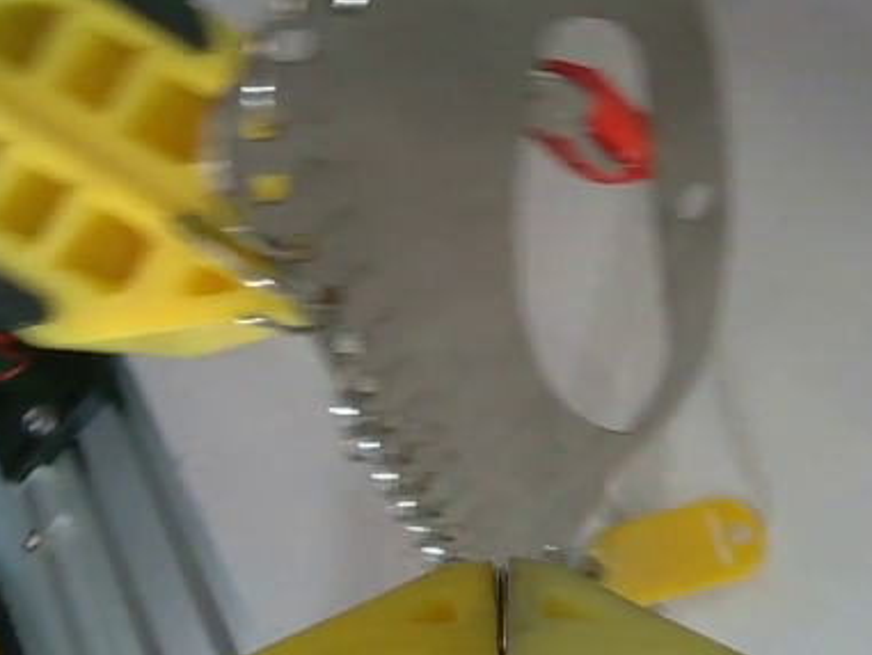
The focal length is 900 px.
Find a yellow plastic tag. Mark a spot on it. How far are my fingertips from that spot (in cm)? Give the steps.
Where the fingertips would meet: at (502, 610), depth ≈ 9.4 cm
Yellow plastic tag: at (678, 546), depth ≈ 24.3 cm
Forward = object depth - fingertip depth = 24.3 - 9.4 = 14.9 cm
Right of the fingertips ≈ 5.0 cm
Down from the fingertips ≈ 3.6 cm
Straight-line distance = √(forward² + right² + down²) = √(14.9² + 5.0² + 3.6²) = 16.1 cm
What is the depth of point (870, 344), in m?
0.24
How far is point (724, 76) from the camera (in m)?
0.29
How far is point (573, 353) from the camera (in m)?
0.28
